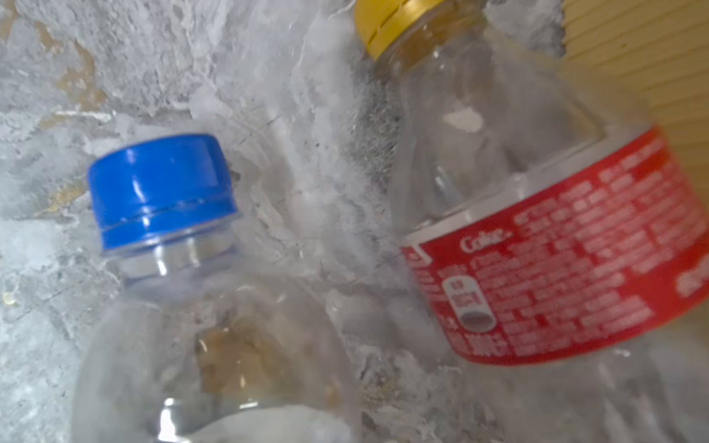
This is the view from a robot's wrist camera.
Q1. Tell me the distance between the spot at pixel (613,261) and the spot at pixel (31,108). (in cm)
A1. approximately 14.1 cm

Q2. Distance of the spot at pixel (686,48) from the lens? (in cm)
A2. approximately 12.7 cm

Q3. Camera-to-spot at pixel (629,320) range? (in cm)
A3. approximately 9.4 cm

